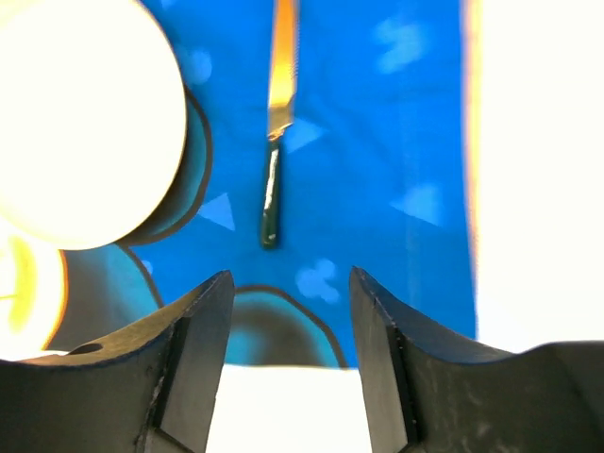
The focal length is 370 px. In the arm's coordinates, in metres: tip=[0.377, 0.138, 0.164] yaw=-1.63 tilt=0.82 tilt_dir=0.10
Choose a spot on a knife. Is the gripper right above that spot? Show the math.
Knife: pixel (272, 179)
Spot straight below the gripper: (328, 243)
Gap right in the image ~ -0.040 m
Gap up in the image ~ 0.048 m
Image right, in the arm's axes = (cos(yaw), sin(yaw)) = (cos(-1.63), sin(-1.63)) = (-0.059, -0.998)
Image up, in the arm's axes = (-sin(yaw), cos(yaw)) = (0.998, -0.059)
Move = gap right * image right + gap up * image up = -0.040 * (-0.059, -0.998) + 0.048 * (0.998, -0.059) = (0.050, 0.037) m
Target = tip + move = (0.377, 0.138) + (0.050, 0.037) = (0.427, 0.175) m
Distance to move = sqrt(0.050**2 + 0.037**2) = 0.062 m
Lined up (within 0.02 m)? 0.062 >= 0.02, so no
